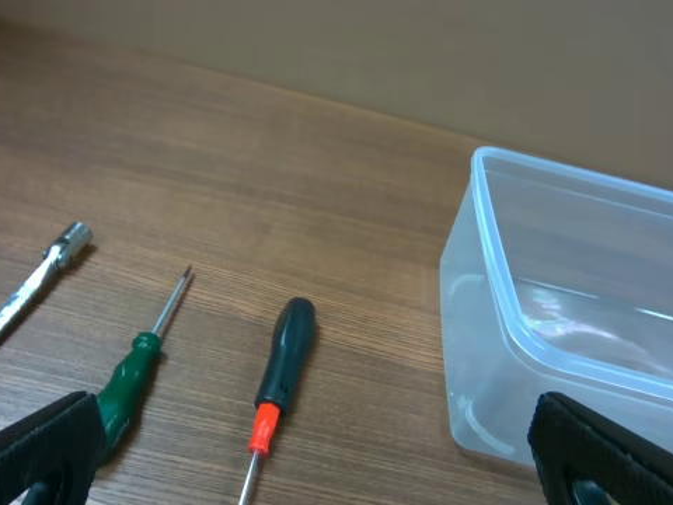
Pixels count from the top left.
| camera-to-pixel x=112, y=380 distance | 22.2 cm. |
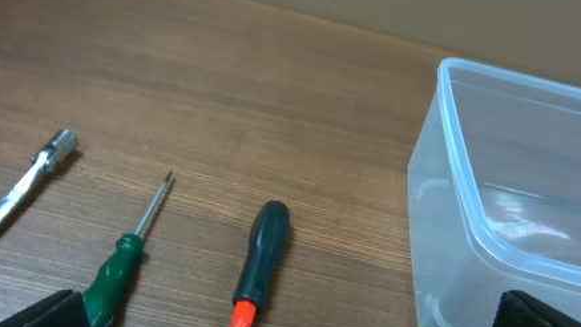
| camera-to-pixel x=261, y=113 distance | 38.6 cm. |
